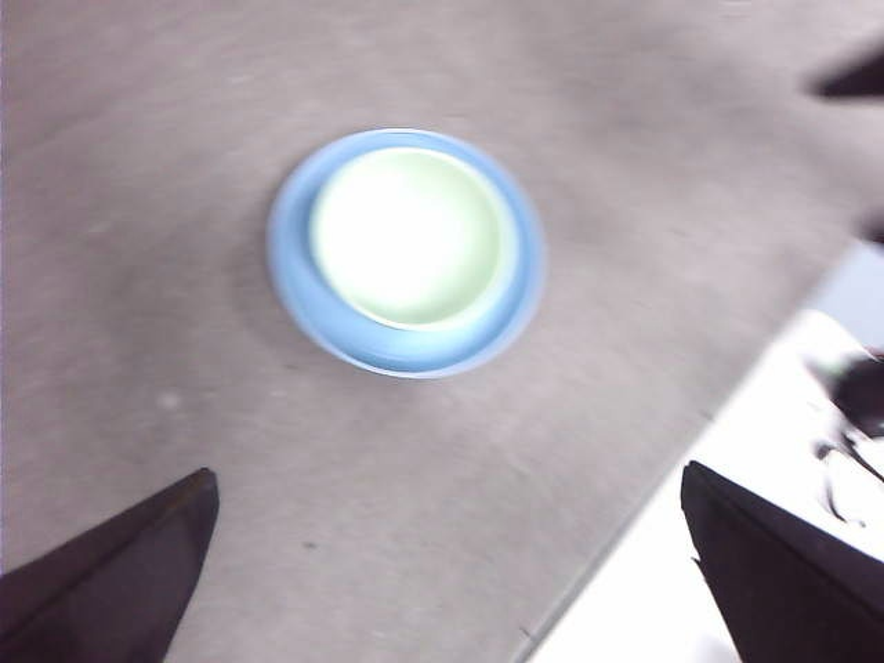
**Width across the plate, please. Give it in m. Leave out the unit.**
0.207

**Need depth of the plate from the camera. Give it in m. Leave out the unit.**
0.454

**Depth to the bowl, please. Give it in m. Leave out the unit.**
0.498

